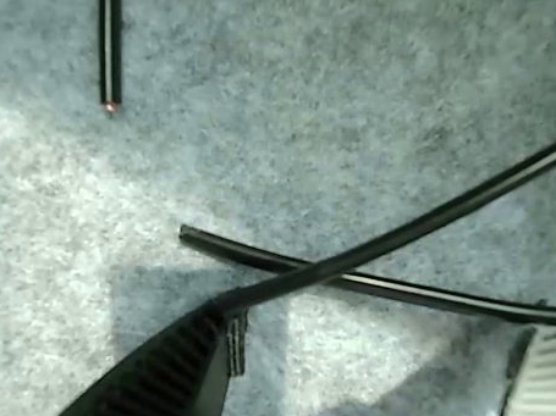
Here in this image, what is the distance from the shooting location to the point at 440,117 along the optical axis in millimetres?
125

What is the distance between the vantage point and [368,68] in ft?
0.398

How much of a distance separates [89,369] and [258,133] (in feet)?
0.220

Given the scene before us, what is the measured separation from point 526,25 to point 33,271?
0.397ft

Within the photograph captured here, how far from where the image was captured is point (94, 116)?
0.116m

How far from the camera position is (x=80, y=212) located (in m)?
0.118

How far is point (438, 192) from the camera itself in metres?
0.128

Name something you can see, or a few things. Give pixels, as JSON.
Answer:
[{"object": "black cord", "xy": [429, 221]}]

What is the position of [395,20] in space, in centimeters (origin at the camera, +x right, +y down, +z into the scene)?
(2.5, -4.0, 12.0)

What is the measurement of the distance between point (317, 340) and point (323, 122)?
51 millimetres

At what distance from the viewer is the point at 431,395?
0.137 metres

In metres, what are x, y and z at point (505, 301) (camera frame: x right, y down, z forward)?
(0.052, 0.021, 0.126)

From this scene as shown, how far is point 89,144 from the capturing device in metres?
0.117

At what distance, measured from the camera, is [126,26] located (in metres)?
0.114

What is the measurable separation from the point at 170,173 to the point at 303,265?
36 millimetres
